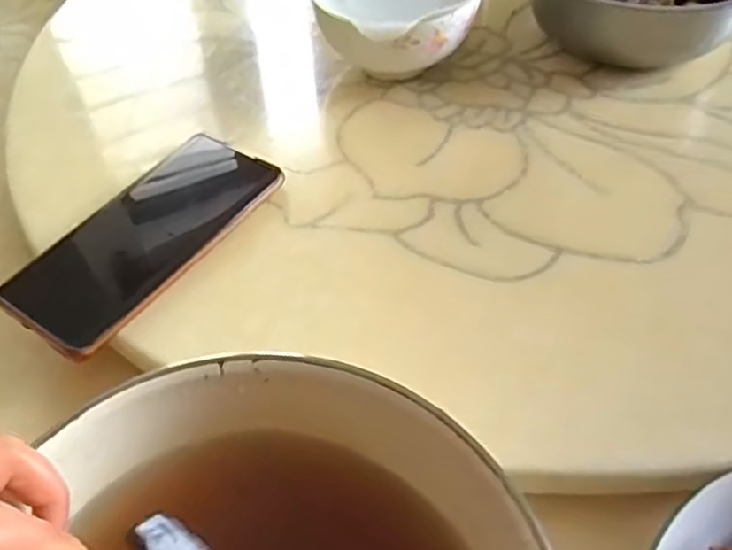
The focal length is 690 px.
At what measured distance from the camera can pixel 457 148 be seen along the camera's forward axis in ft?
1.40

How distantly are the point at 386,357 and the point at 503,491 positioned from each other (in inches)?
3.94

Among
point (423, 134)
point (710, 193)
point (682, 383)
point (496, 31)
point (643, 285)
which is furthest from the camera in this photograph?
point (496, 31)

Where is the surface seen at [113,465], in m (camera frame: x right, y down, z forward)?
(-0.102, 0.077, 0.271)

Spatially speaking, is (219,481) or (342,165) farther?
(342,165)

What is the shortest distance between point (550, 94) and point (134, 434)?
338 millimetres

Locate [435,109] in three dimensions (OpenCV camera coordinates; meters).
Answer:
(0.044, -0.106, 0.455)

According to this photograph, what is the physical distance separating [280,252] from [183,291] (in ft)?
0.18

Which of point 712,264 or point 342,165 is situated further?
point 342,165

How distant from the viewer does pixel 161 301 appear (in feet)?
1.16

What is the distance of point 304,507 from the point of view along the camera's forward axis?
11.13 inches

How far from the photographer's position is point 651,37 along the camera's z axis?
0.45 metres

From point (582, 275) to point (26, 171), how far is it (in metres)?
0.34

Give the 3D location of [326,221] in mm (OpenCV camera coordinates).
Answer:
(-23, -29, 388)

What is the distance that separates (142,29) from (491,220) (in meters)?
0.39

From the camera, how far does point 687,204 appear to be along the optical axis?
0.39 m

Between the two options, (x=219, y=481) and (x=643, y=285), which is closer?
(x=219, y=481)

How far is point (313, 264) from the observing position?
1.206 ft

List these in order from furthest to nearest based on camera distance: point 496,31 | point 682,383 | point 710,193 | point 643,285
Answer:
1. point 496,31
2. point 710,193
3. point 643,285
4. point 682,383

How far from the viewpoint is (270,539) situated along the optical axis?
11.04 inches

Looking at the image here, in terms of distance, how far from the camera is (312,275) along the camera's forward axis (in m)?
0.36

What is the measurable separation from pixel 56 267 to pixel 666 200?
0.34 m

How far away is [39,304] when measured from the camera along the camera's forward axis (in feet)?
1.15
